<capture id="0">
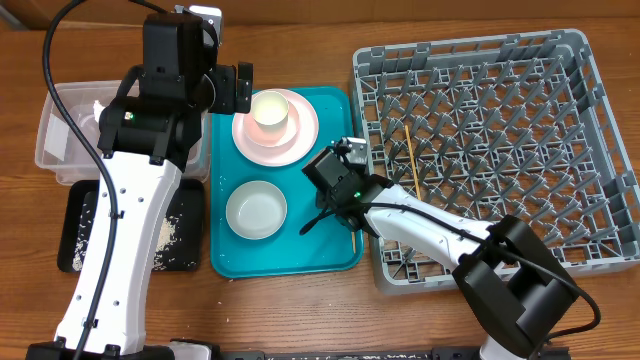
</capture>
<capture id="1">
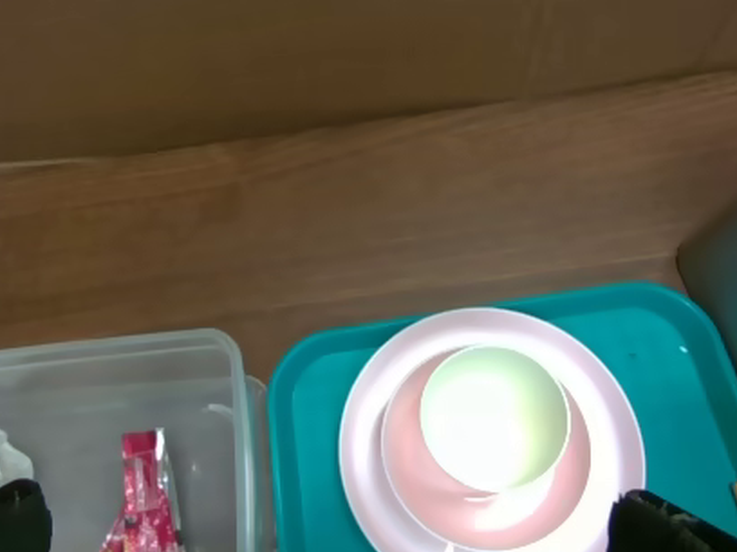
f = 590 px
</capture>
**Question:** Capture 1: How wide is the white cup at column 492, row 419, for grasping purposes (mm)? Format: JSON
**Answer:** {"estimate_mm": 73}

